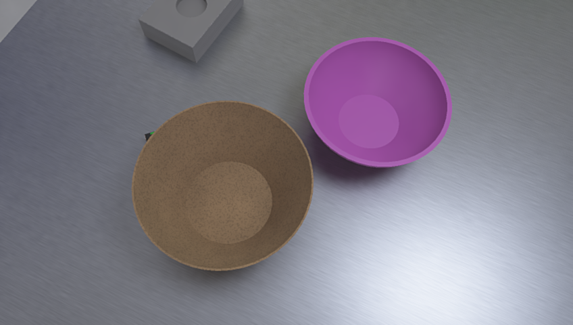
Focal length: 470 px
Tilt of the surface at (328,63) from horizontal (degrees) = 65
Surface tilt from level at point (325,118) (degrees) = 48
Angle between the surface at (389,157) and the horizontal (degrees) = 51
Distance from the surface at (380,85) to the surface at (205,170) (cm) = 21.7
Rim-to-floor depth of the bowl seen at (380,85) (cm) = 4.9
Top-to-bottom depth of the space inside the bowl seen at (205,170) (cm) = 6.4
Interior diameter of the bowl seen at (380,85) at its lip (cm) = 14.1
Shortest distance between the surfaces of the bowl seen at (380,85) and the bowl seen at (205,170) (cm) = 2.3
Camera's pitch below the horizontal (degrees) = 67
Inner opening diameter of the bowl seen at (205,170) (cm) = 16.1
